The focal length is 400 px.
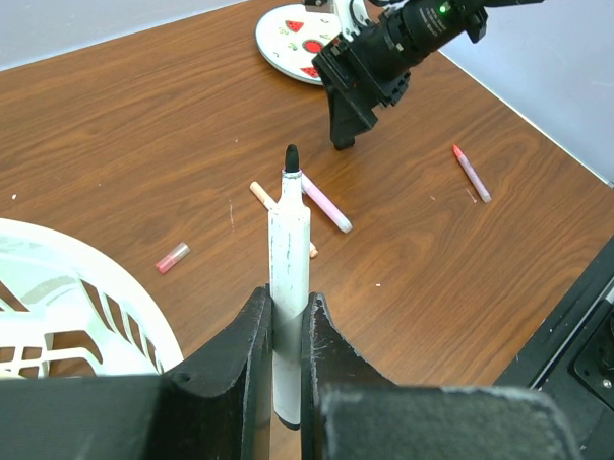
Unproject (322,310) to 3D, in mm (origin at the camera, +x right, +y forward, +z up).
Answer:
(5, 119, -24)

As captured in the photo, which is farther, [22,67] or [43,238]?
[22,67]

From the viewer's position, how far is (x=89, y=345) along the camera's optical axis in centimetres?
37.8

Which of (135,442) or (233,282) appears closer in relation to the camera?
(135,442)

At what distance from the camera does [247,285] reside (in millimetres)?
438

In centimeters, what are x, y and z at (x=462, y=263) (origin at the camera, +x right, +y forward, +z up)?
(19.8, 50.1, -4.3)

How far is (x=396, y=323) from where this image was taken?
0.444 meters

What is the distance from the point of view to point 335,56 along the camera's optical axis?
42.3 cm

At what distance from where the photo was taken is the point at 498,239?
0.531m

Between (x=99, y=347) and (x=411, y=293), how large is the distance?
1.093 ft

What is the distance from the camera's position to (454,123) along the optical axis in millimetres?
638

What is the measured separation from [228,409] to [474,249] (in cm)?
50.8

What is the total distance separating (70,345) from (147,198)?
181 millimetres

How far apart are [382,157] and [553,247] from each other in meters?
0.268

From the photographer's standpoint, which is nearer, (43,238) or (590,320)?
(43,238)

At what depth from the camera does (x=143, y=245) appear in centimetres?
44.3

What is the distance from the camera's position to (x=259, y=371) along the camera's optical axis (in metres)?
0.096

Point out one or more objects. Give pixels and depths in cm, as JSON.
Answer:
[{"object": "black-tipped pen", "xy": [288, 231], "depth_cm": 11.7}, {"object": "round white plate", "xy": [286, 38], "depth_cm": 66.6}]
